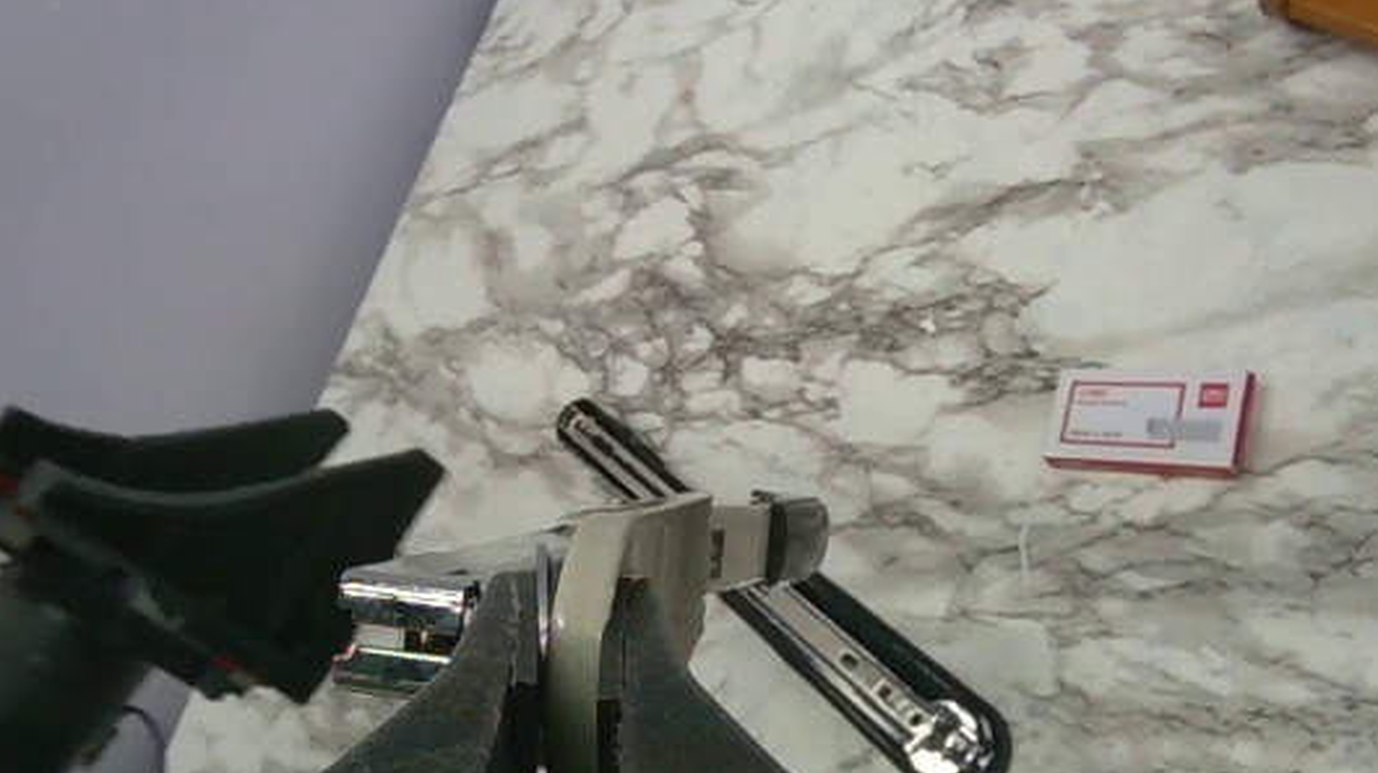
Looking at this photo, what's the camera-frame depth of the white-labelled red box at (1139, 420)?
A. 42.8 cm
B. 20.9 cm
A

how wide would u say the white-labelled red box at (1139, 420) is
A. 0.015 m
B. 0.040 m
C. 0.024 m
B

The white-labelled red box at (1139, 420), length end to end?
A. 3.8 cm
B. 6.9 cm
B

